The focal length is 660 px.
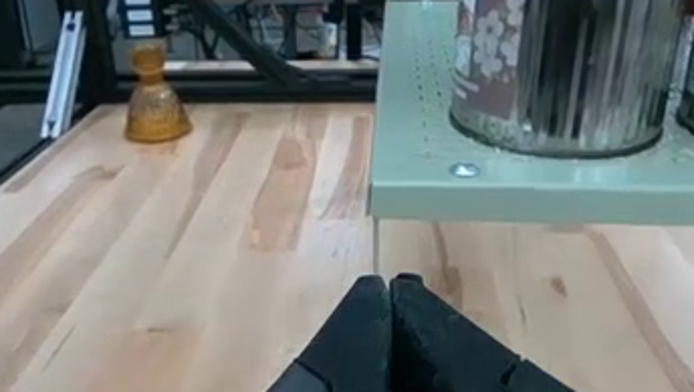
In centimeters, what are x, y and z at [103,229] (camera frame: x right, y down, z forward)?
(-18.4, 2.5, 49.4)

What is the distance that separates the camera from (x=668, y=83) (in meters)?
0.220

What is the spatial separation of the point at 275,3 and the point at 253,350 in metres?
1.372

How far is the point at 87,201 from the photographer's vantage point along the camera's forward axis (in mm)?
538

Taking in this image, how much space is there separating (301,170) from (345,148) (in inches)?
2.44

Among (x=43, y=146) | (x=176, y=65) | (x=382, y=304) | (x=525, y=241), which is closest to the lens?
(x=382, y=304)

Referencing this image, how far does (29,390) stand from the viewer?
0.336 meters

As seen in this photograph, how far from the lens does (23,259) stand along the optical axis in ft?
1.492

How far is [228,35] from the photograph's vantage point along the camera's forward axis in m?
0.757

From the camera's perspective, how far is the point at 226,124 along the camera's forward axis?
27.30 inches

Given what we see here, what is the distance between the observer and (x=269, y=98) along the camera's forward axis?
0.763 meters

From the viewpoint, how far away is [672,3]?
0.202m

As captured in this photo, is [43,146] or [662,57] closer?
[662,57]

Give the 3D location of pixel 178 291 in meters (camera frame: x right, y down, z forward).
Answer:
(-0.108, 0.061, 0.417)

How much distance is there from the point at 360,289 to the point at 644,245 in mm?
417

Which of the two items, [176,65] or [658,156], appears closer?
[658,156]

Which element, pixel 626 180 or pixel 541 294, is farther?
pixel 541 294

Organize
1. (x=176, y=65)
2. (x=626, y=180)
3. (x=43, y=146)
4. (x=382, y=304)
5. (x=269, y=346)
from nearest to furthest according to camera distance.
(x=382, y=304)
(x=626, y=180)
(x=269, y=346)
(x=43, y=146)
(x=176, y=65)

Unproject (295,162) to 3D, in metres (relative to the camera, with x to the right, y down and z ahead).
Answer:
(-0.047, -0.030, 0.602)

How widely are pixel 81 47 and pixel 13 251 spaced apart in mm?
328

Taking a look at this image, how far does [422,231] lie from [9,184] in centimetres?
36.3

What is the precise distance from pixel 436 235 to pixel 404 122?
240mm

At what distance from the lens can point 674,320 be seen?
15.18 inches
